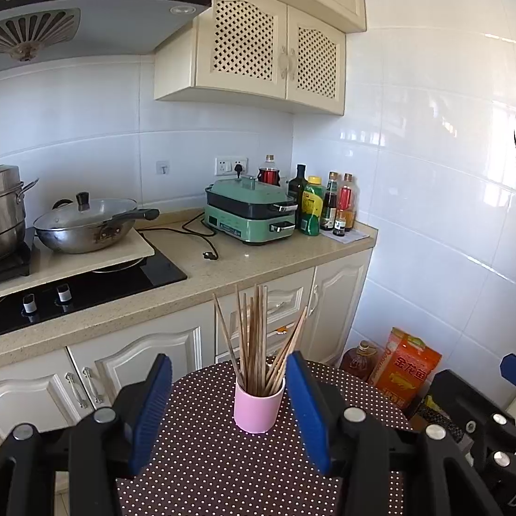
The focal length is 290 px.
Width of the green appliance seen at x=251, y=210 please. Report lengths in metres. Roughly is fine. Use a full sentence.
Width-wise, the green appliance seen at x=251, y=210 comes in at 0.33 metres.
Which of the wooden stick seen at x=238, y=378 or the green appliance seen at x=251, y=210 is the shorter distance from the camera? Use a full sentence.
Between the green appliance seen at x=251, y=210 and the wooden stick seen at x=238, y=378, the nearer to the camera turns out to be the wooden stick.
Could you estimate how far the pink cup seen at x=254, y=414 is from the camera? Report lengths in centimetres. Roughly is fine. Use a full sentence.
From the viewpoint of this photo, the pink cup seen at x=254, y=414 is 43 centimetres away.
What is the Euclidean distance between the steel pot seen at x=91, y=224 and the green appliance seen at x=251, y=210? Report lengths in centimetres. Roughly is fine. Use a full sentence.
Between the steel pot seen at x=91, y=224 and the green appliance seen at x=251, y=210, the distance is 51 centimetres.
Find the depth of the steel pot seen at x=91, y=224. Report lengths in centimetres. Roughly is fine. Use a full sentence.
Seen from the camera, the steel pot seen at x=91, y=224 lies at a depth of 63 centimetres.
